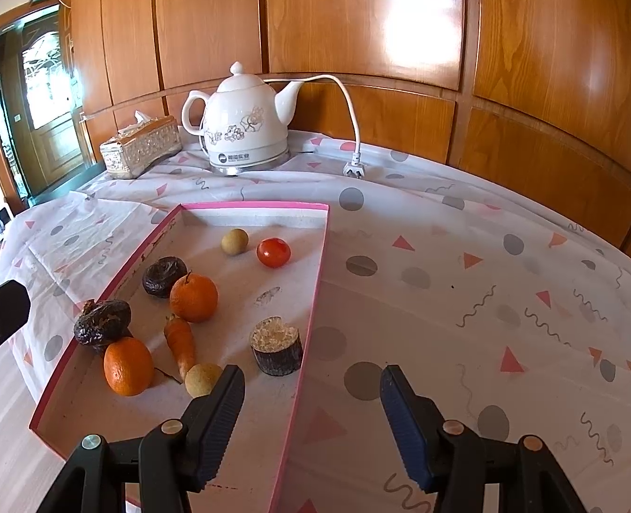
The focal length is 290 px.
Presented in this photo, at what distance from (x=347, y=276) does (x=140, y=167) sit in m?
0.550

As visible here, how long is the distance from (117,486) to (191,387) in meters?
0.115

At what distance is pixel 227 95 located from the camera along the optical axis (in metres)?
0.412

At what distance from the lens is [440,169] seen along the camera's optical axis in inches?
17.36

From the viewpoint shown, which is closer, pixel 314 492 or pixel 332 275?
pixel 314 492

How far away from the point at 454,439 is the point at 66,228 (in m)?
0.615

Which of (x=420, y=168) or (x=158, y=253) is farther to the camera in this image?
(x=420, y=168)

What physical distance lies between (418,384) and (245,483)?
135 millimetres

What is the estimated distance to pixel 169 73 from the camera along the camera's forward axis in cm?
61.7

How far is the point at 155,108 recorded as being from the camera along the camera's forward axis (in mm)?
715

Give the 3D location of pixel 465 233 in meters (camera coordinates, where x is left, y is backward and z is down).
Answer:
(-0.190, -0.333, -0.034)

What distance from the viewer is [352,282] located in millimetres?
261

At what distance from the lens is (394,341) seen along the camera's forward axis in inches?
8.38

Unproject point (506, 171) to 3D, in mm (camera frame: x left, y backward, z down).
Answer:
(-321, -400, -154)

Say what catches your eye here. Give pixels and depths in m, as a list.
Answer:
- tissue box (139, 148): 0.524 m
- dark round fruit (163, 276): 0.233 m
- patterned cloth (459, 270): 0.284 m
- small yellowish ball (203, 379): 0.159 m
- small tomato (273, 252): 0.261 m
- little carrot (180, 346): 0.185 m

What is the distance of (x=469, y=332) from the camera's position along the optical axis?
0.221m

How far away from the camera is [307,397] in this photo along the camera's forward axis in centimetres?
17.5

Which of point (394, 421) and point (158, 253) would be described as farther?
point (158, 253)
